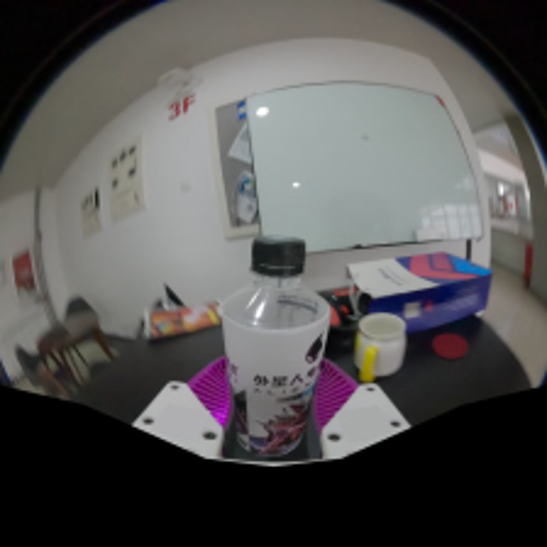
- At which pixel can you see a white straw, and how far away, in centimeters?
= not in the image
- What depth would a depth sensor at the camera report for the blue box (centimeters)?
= 38.5
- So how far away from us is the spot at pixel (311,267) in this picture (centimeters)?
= 135.0
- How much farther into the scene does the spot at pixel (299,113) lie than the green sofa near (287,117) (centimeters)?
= not visible
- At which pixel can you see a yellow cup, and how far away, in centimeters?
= (382,343), 28.6 cm
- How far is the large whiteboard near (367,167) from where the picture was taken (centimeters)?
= 79.0
